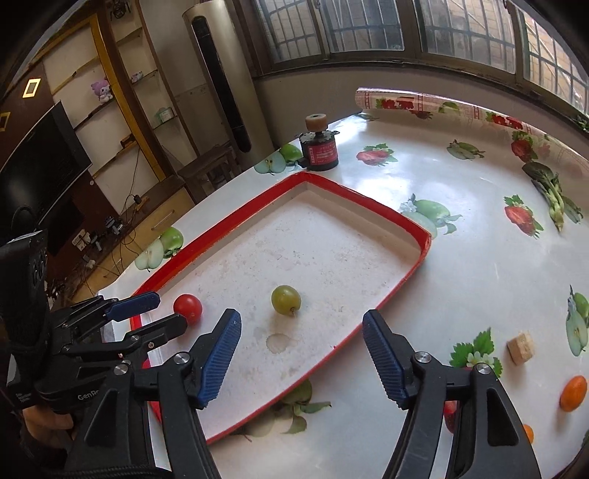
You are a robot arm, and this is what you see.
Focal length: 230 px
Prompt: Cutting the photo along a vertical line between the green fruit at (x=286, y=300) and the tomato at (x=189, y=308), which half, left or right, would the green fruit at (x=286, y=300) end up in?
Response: right

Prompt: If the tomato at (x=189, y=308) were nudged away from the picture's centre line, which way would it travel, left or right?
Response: left

